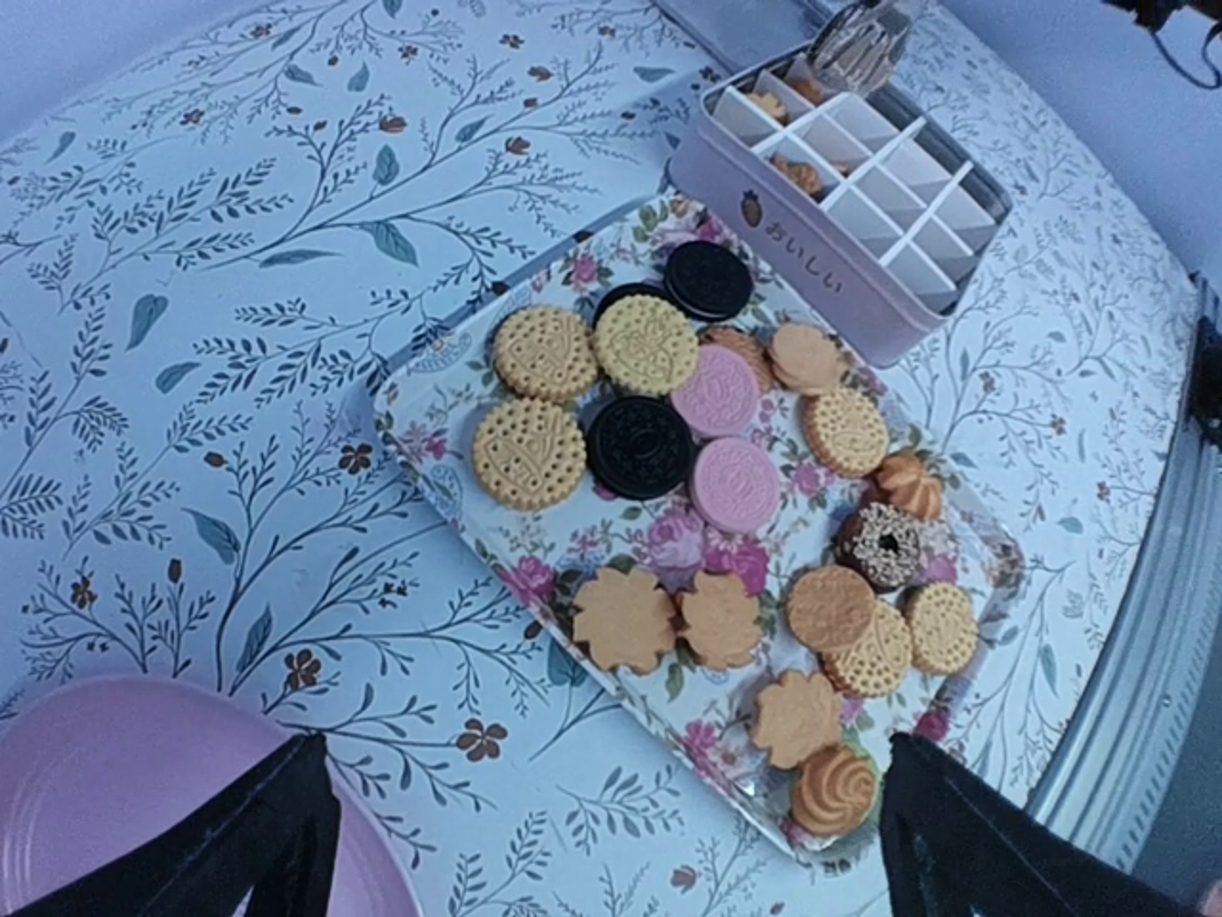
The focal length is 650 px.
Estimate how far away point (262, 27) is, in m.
0.335
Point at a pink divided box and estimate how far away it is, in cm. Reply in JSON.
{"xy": [884, 249], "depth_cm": 31.9}
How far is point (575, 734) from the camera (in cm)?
24.4
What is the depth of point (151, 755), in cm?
18.9
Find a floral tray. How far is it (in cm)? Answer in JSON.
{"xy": [697, 707], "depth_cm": 25.6}
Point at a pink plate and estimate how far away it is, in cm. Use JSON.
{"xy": [111, 759], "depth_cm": 18.3}
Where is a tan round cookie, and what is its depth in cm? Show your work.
Pixel: (527, 457)
Edge pixels: (472, 455), (585, 455)
Size in the image = 585 - 472 = 113 px
Actual size ≈ 4.7 cm
Depth = focal length * actual size / size in the image = 650 * 4.7 / 113 = 27.0 cm
